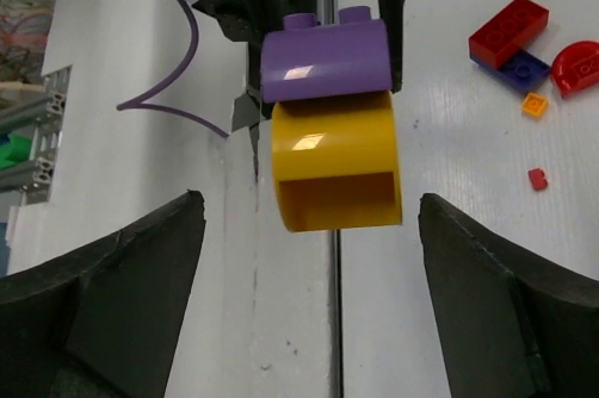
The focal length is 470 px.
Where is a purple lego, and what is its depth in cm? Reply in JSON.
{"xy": [310, 60], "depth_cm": 11.7}
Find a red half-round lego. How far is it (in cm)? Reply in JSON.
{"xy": [578, 68], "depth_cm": 37.6}
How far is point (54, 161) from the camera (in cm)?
75.9
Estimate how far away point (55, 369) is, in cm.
7.0
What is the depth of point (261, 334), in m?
0.470
